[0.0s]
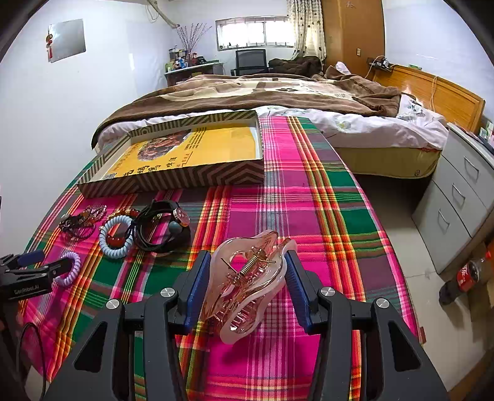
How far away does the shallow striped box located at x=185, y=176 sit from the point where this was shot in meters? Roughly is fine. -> Roughly 0.2 m
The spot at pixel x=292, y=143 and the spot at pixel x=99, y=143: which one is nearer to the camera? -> The spot at pixel x=292, y=143
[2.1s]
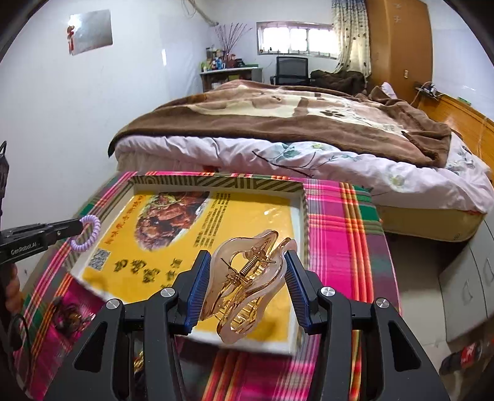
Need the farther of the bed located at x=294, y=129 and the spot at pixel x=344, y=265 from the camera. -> The bed located at x=294, y=129
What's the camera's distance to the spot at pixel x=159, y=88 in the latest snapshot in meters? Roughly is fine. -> Roughly 1.5 m
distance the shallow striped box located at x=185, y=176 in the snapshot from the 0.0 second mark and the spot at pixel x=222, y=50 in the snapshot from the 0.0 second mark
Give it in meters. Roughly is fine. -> Roughly 3.0 m
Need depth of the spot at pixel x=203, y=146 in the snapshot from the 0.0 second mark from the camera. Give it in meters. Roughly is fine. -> Roughly 0.3 m
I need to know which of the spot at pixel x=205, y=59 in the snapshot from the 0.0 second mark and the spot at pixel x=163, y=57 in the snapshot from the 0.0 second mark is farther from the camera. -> The spot at pixel x=205, y=59 in the snapshot from the 0.0 second mark
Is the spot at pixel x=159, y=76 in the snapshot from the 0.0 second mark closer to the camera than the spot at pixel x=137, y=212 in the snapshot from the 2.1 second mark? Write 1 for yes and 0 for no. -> 0
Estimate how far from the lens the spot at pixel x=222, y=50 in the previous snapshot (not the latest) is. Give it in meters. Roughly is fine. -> Roughly 2.2 m
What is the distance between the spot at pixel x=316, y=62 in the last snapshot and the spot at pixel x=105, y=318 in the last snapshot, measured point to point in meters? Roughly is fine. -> Roughly 2.9 m
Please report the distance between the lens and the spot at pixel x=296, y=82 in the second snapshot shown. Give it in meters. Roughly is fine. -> Roughly 2.1 m
